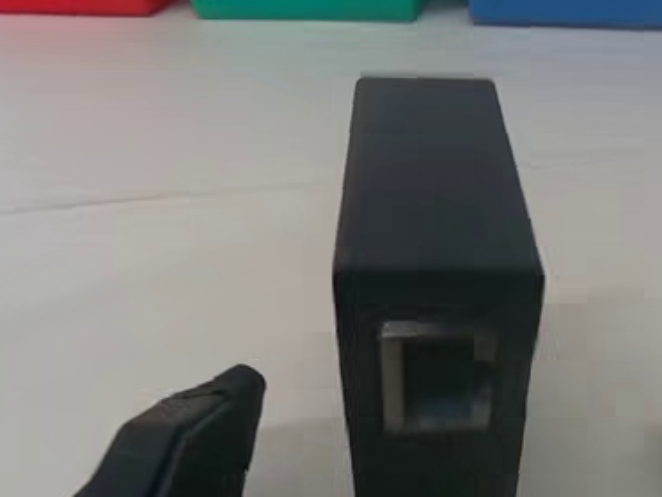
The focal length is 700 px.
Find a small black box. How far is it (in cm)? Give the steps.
Location: (439, 270)
Edge pixels: (338, 335), (535, 335)
Apparent span = 535 - 338 = 197 px
True span ~ 2.0 cm
Distance from the camera = focal length * true span / apparent span = 700 * 2.0 / 197 = 7.1 cm
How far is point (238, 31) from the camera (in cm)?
29.5
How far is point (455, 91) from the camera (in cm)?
10.5
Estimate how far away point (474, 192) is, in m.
0.08
